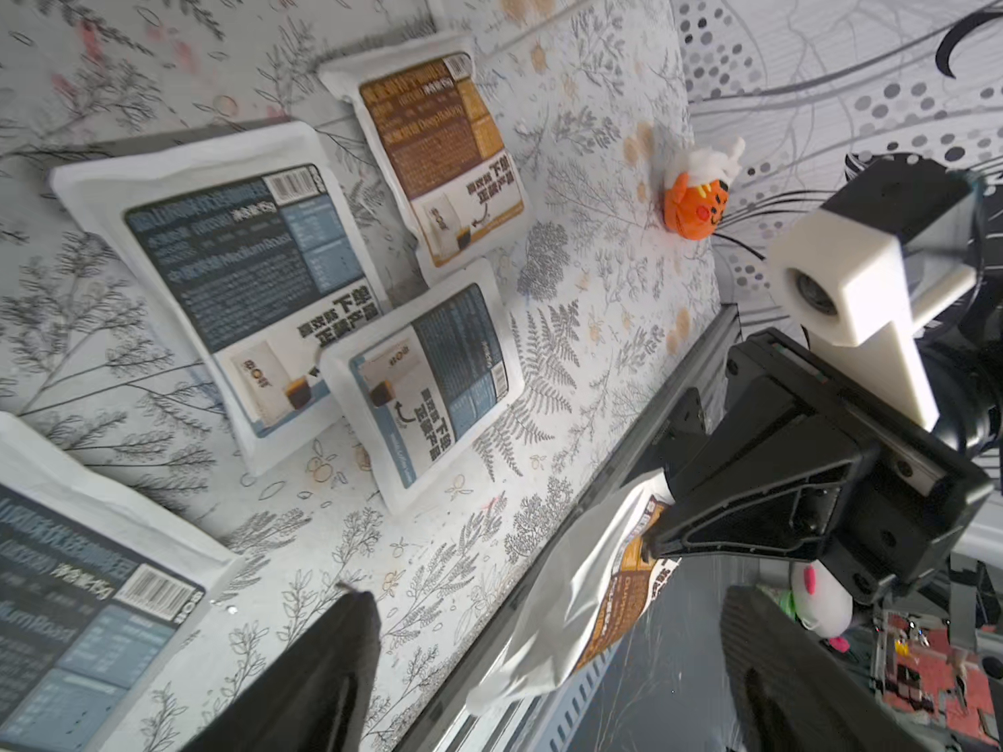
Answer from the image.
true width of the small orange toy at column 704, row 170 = 6.9 centimetres
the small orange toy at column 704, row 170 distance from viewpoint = 47.2 centimetres
